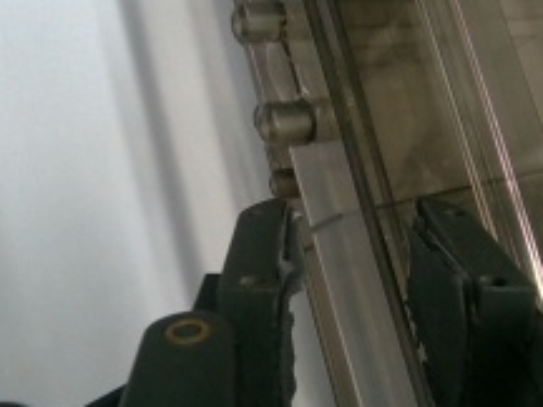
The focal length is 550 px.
**Question:** What's the distance between the surface at (x=152, y=207) and the surface at (x=179, y=184)?
**Answer:** 0.013 m

**Question:** Let me check the distance from the surface at (x=235, y=207) to the surface at (x=74, y=141).
Options: 0.013 m | 0.006 m | 0.029 m | 0.061 m
**Answer:** 0.061 m

**Question:** How far is it from the surface at (x=26, y=79) over to the surface at (x=471, y=277)?
Options: 0.175 m | 0.437 m | 0.276 m
**Answer:** 0.175 m

**Question:** How far from the camera would you say the surface at (x=31, y=300) is?
Options: 0.180 m | 0.109 m
**Answer:** 0.180 m

